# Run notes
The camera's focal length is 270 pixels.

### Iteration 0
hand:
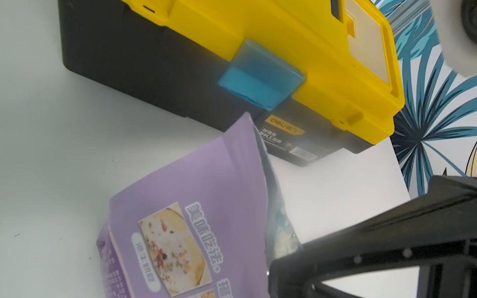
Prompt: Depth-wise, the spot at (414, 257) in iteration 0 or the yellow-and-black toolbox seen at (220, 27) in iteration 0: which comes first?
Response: The spot at (414, 257) in iteration 0.

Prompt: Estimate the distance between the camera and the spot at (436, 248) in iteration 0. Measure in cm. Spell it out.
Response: Seven centimetres.


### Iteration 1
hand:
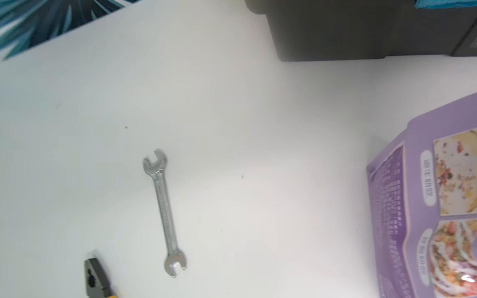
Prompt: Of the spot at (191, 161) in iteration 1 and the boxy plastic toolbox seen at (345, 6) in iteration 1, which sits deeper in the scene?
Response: The spot at (191, 161) in iteration 1.

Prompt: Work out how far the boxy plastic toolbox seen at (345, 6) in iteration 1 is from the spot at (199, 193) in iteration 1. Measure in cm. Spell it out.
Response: Twenty-four centimetres.

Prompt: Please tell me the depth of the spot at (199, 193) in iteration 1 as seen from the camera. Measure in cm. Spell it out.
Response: Thirty-four centimetres.

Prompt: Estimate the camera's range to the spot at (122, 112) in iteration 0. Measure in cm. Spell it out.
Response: Thirty-three centimetres.

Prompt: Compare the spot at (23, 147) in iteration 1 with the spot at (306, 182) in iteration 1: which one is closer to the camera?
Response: The spot at (306, 182) in iteration 1.

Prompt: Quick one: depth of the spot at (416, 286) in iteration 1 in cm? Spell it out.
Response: Fourteen centimetres.

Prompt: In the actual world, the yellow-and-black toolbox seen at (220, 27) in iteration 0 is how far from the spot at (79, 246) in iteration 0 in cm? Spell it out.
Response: Twenty-two centimetres.

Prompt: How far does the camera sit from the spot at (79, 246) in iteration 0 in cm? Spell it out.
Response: Twenty-five centimetres.

